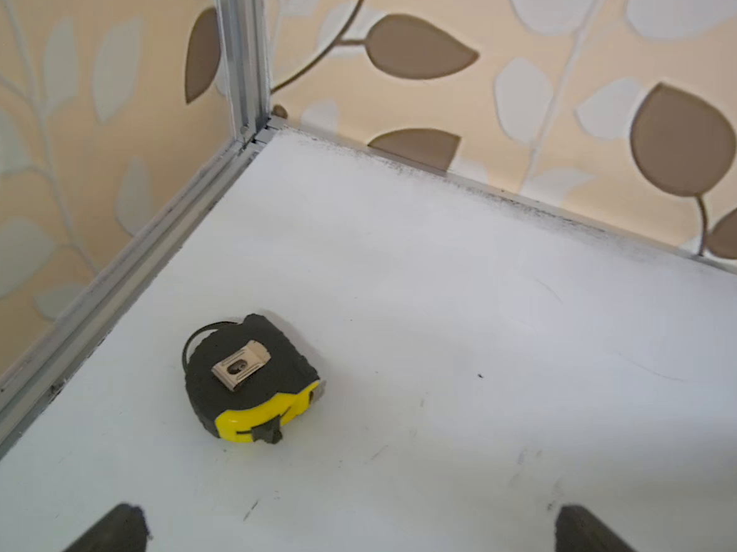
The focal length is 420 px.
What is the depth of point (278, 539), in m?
0.231
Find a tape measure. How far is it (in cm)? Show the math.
Position in the image: (255, 383)
Endpoints: (199, 419), (288, 340)
Span in pixels = √((288 - 199)² + (419 - 340)²) = 119 px
Actual span ≈ 6.7 cm
Depth = focal length · actual span / span in pixels = 420 · 6.7 / 119 = 23.6 cm
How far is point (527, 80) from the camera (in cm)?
38.4
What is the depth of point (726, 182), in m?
0.378
